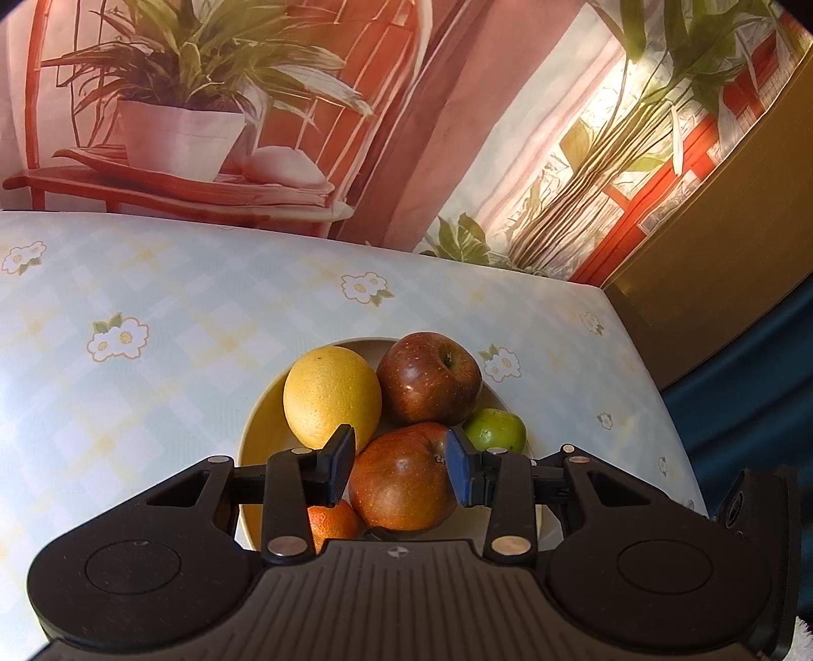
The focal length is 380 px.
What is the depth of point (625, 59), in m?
0.27
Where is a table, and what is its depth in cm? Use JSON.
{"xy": [153, 407], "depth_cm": 18.1}
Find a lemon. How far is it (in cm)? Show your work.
Position in the image: (331, 397)
Edges: (283, 392), (381, 403)
Size in pixels = √((381 - 283)² + (403 - 392)²) = 99 px
Real size ≈ 5.0 cm
Distance from the camera = focal length × real size / size in pixels = 380 × 5.0 / 99 = 19.2 cm
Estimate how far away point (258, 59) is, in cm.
23.4
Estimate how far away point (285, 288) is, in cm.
26.9
